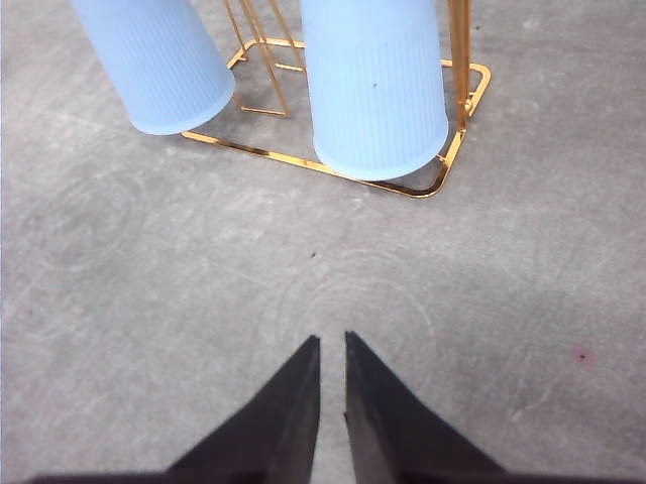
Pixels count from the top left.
* **measured depth of the spot at pixel (44, 331):** 311mm.
* **the spot at pixel (241, 213) depth value:** 328mm.
* **how much farther the spot at pixel (146, 159) is than the spot at pixel (219, 231):** 61mm.
* **shallower of the spot at pixel (341, 337) and the spot at pixel (387, 204):** The spot at pixel (341, 337).
